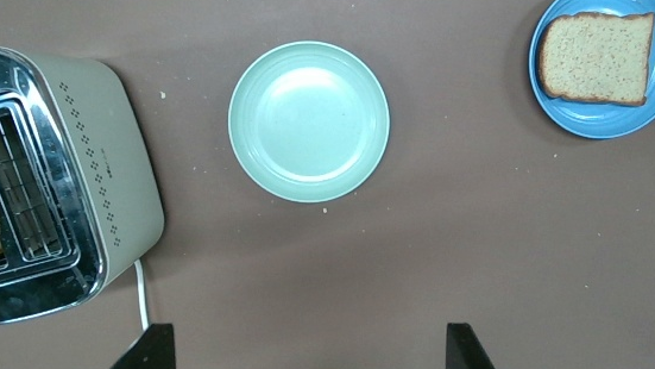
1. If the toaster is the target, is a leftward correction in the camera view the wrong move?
No
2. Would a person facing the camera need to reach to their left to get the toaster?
No
